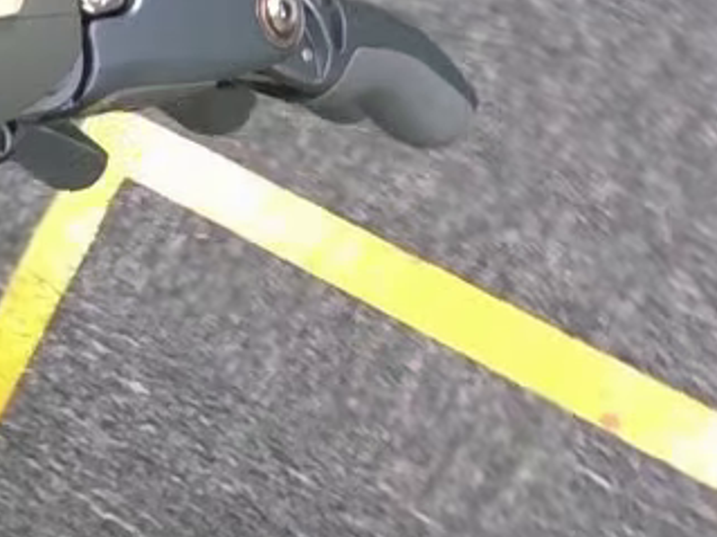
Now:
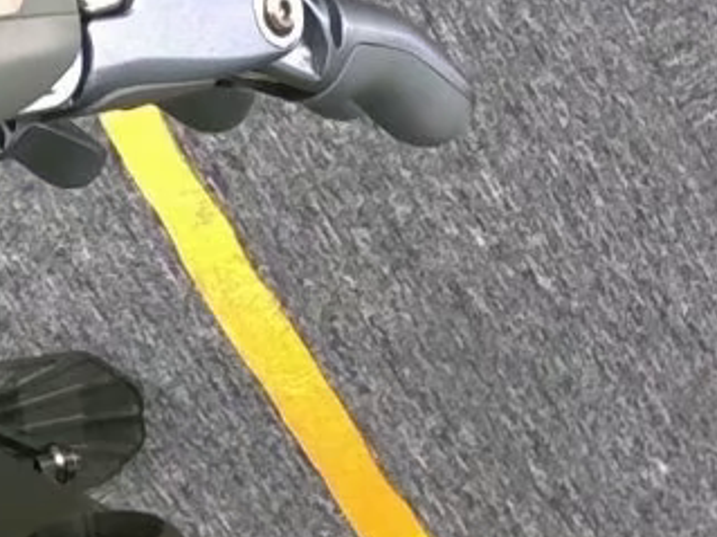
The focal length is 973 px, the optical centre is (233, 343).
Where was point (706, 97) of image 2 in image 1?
out of view
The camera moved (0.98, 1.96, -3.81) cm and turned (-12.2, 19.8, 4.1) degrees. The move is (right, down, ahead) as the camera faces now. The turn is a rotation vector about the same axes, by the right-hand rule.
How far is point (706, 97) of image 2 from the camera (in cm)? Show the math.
In image 1: out of view, so can't triangulate
Estimated depth ~ 65.0 cm
